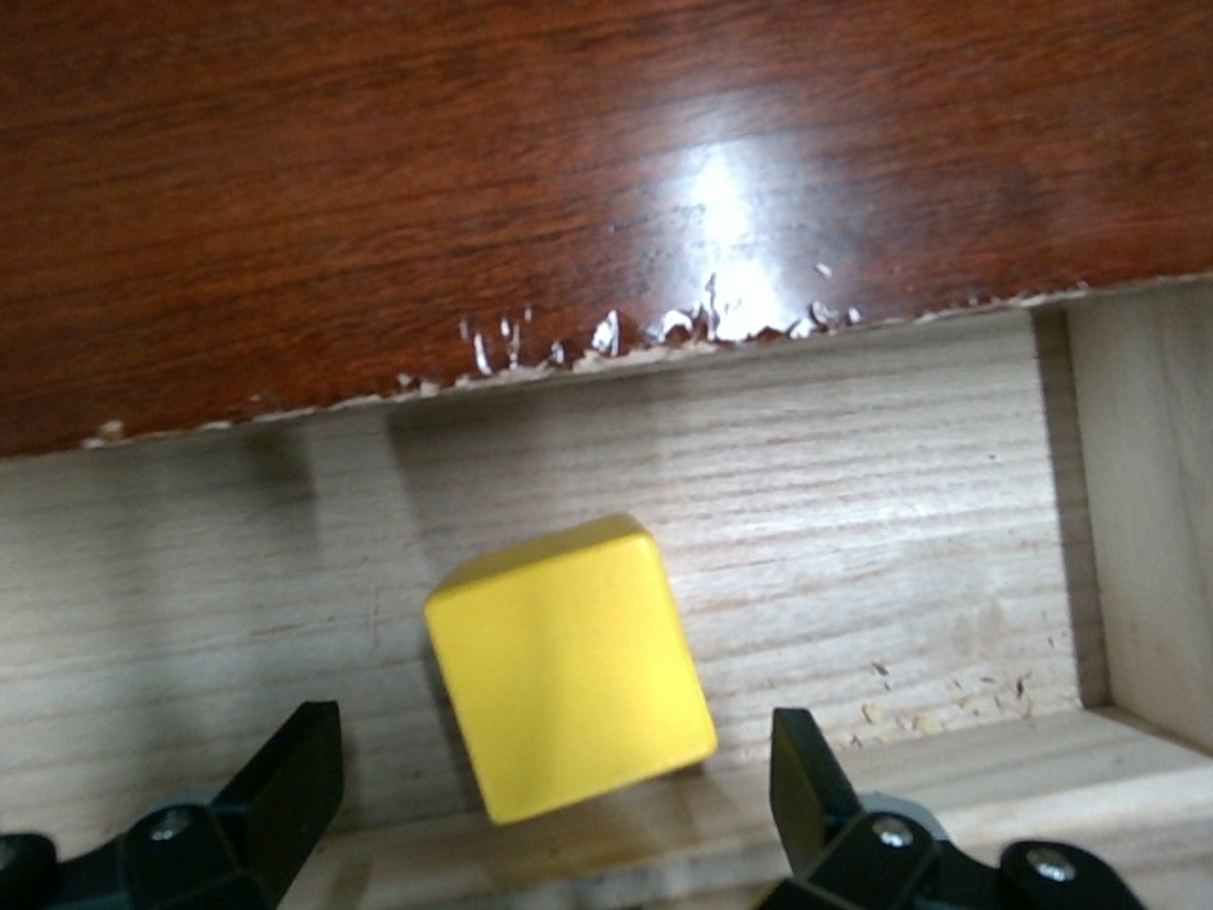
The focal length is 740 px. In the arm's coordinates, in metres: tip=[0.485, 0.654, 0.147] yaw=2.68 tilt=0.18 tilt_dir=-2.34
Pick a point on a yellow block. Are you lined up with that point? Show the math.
Yellow block: pixel (569, 664)
Spot straight below the gripper: (562, 724)
Error right in the image ~ 0.002 m
Error up in the image ~ 0.017 m
Image right, in the arm's axes = (cos(yaw), sin(yaw)) = (cos(2.68), sin(2.68)) = (-0.895, 0.445)
Image up, in the arm's axes = (-sin(yaw), cos(yaw)) = (-0.445, -0.895)
Move = error right * image right + error up * image up = 0.002 * (-0.895, 0.445) + 0.017 * (-0.445, -0.895) = (-0.009, -0.014) m
Goal = tip + move = (0.485, 0.654) + (-0.009, -0.014) = (0.476, 0.640) m
Length of the move = sqrt((-0.009)**2 + (-0.014)**2) = 0.017 m
Lined up (within 0.02 m)? 0.017 < 0.02, so yes
